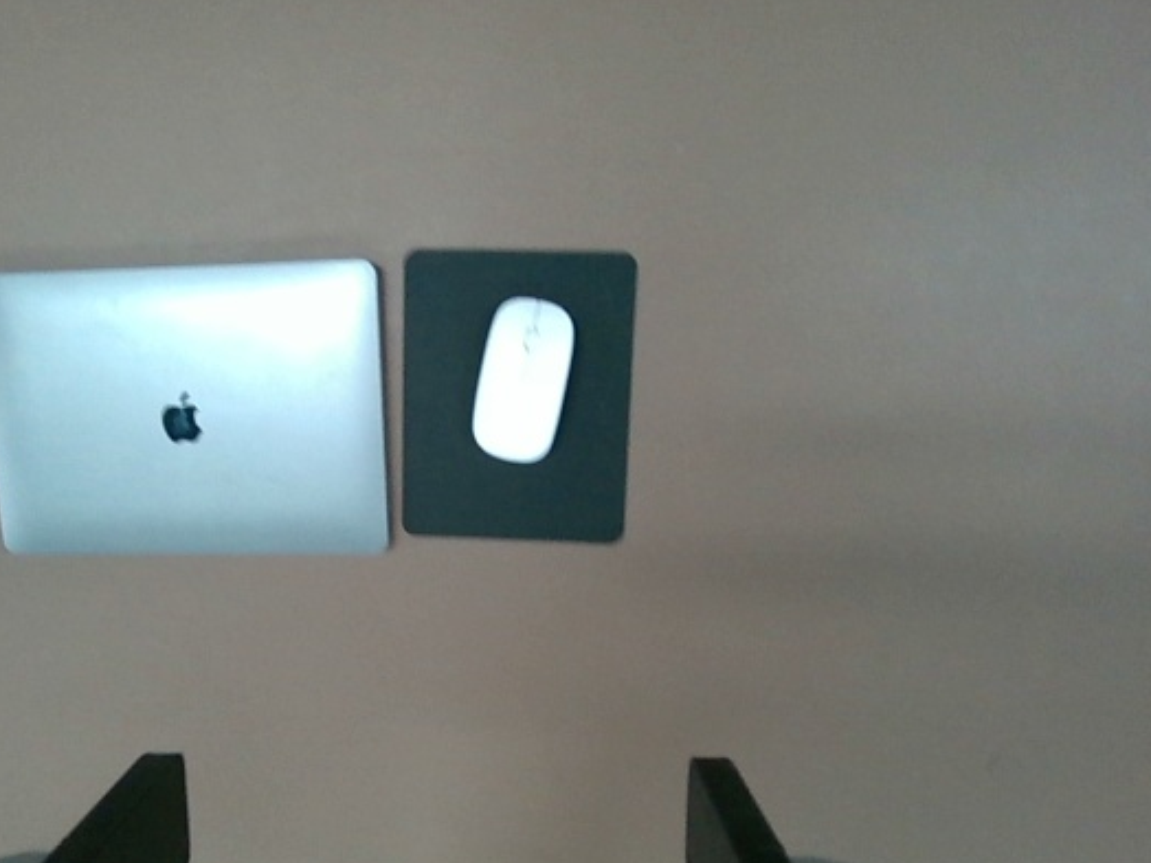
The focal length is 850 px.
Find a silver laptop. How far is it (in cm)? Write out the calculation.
Pixel: (192, 409)
Edge pixels: (175, 268), (186, 551)
Size in pixels = √((186 - 175)² + (551 - 268)²) = 283 px
Actual size ≈ 21.1 cm
Depth = focal length · actual size / size in pixels = 850 · 21.1 / 283 = 63.4 cm
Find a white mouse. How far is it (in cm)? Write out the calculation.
Pixel: (523, 372)
Edge pixels: (507, 459), (539, 299)
Size in pixels = √((539 - 507)² + (459 - 299)²) = 163 px
Actual size ≈ 11.4 cm
Depth = focal length · actual size / size in pixels = 850 · 11.4 / 163 = 59.4 cm
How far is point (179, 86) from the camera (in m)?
0.596
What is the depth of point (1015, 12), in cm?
54.9
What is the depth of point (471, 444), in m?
0.623
